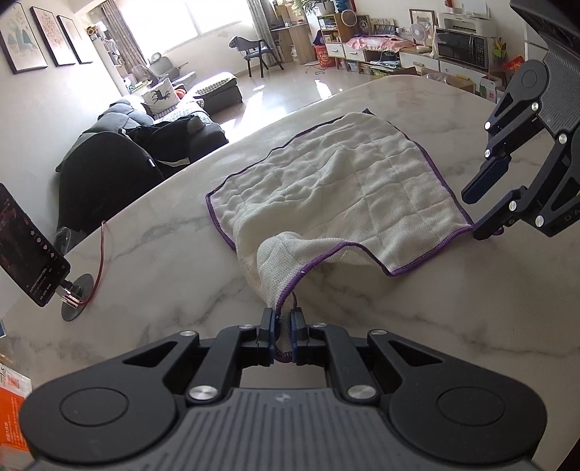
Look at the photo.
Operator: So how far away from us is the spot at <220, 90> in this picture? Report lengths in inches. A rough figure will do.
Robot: 105 inches.
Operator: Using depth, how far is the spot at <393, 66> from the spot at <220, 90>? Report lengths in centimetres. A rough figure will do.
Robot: 191 centimetres.
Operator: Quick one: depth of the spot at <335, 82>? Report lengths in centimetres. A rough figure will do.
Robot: 262 centimetres.
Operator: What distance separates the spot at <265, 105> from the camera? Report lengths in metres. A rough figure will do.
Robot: 2.63 metres.
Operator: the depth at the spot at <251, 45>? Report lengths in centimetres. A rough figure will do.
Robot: 326 centimetres.
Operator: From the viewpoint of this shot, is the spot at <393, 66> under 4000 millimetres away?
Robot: Yes.
